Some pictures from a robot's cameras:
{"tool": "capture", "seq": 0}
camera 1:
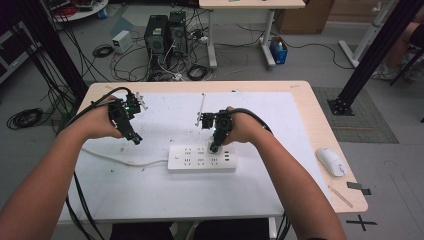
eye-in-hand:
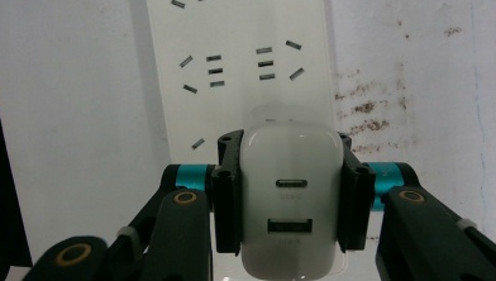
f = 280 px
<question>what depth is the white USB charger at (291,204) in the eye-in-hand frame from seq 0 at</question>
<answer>about 0.085 m</answer>
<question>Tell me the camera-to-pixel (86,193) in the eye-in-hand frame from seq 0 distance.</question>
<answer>about 0.188 m</answer>
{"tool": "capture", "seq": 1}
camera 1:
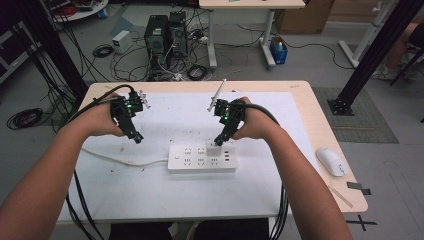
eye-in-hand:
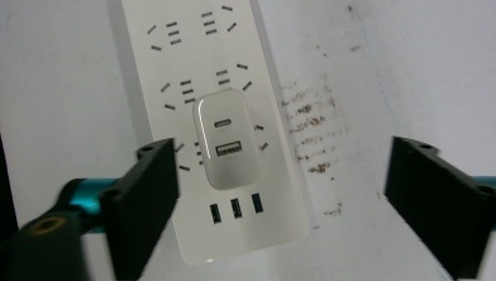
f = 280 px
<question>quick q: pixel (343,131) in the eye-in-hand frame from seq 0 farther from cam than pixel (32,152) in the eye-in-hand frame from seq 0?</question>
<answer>no</answer>
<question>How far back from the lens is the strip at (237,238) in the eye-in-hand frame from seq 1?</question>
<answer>about 0.174 m</answer>
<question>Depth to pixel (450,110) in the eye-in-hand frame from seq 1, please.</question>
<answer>about 0.199 m</answer>
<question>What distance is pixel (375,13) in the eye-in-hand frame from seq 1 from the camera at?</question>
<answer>about 0.206 m</answer>
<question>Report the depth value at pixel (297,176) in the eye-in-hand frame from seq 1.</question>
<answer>about 0.203 m</answer>
